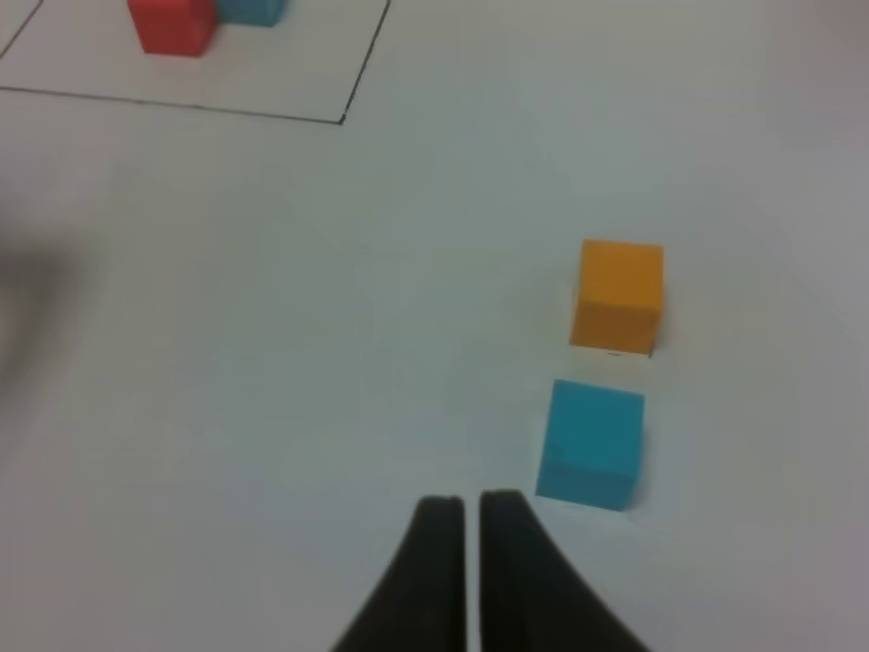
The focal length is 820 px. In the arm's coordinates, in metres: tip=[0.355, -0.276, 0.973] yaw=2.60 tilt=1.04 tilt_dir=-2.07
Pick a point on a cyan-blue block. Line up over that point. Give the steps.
Cyan-blue block: at (592, 448)
Where the gripper would land: below the picture
Gap right in the picture: about 0.050 m
Gap up in the picture: about 0.124 m
Picture right, in the arm's axes = (cos(yaw), sin(yaw)) = (cos(2.60), sin(2.60)) = (-0.857, 0.516)
Picture up, in the arm's axes = (-sin(yaw), cos(yaw)) = (-0.516, -0.857)
Move = gap right * picture right + gap up * picture up = 0.050 * (-0.857, 0.516) + 0.124 * (-0.516, -0.857) = (-0.107, -0.080) m
Target = tip + move = (0.355, -0.276) + (-0.107, -0.080) = (0.248, -0.356) m
Distance to move = sqrt((-0.107)^2 + (-0.080)^2) = 0.134 m
Lined up before the move (within 0.02 m)? 0.134 >= 0.02, so no
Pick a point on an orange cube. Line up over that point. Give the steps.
Orange cube: at (619, 304)
Where the gripper would land: below the picture
Gap right in the picture: about 0.071 m
Gap up in the picture: about 0.199 m
Picture right, in the arm's axes = (cos(yaw), sin(yaw)) = (cos(2.60), sin(2.60)) = (-0.857, 0.516)
Picture up, in the arm's axes = (-sin(yaw), cos(yaw)) = (-0.516, -0.857)
Move = gap right * picture right + gap up * picture up = 0.071 * (-0.857, 0.516) + 0.199 * (-0.516, -0.857) = (-0.164, -0.134) m
Target = tip + move = (0.355, -0.276) + (-0.164, -0.134) = (0.191, -0.410) m
Distance to move = sqrt((-0.164)^2 + (-0.134)^2) = 0.212 m
Lined up before the move (within 0.02 m)? 0.212 >= 0.02, so no
